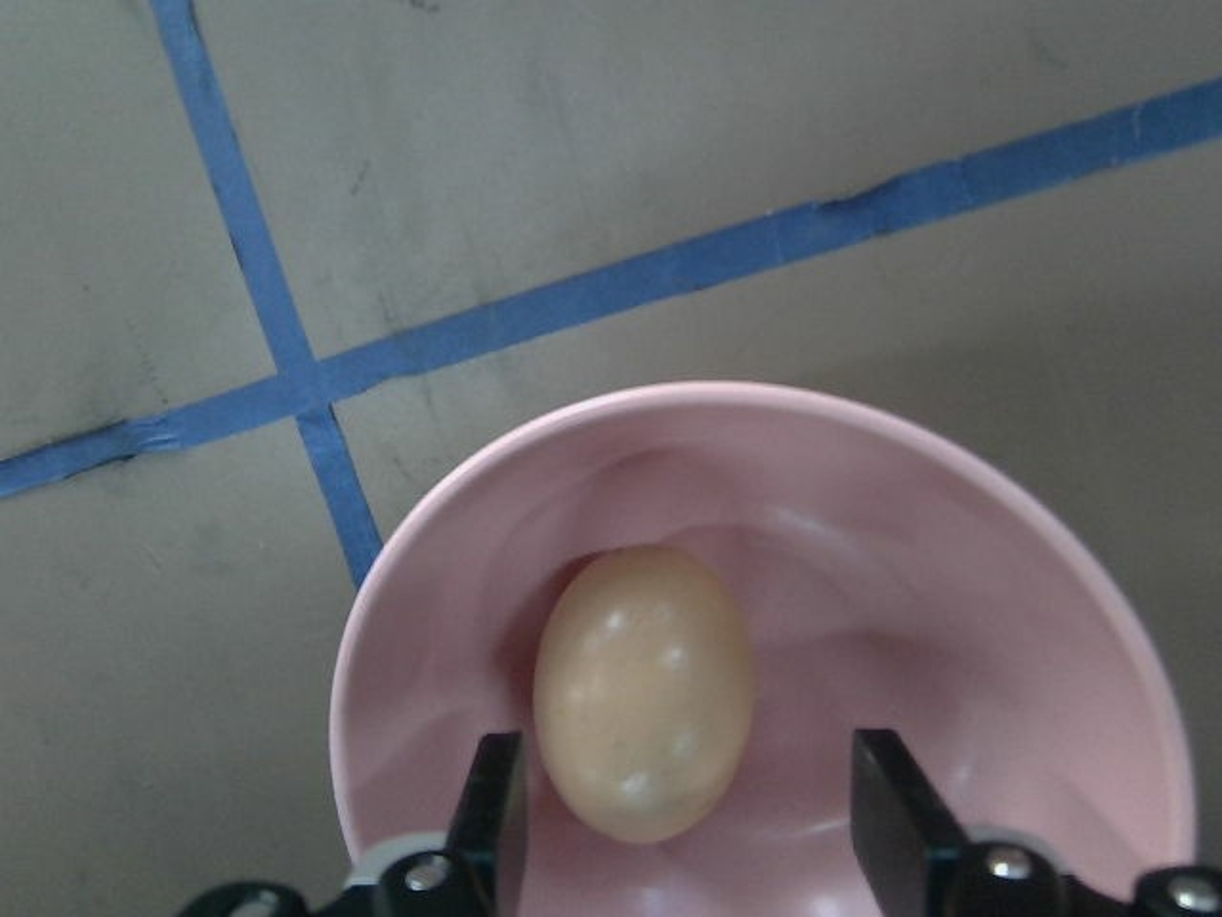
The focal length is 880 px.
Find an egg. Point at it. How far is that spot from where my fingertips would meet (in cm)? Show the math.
Where the fingertips would meet: pixel (684, 779), depth ≈ 16.0 cm
Egg: pixel (642, 667), depth ≈ 16.2 cm
Forward = object depth - fingertip depth = 16.2 - 16.0 = 0.2 cm
Right of the fingertips ≈ -0.8 cm
Down from the fingertips ≈ -2.0 cm
Total distance = sqrt(forward^2 + right^2 + down^2) = sqrt(0.2^2 + (-0.8)^2 + (-2.0)^2) = 2.2 cm
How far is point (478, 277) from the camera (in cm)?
19.0
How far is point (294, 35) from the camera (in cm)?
18.9
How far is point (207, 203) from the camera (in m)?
0.202
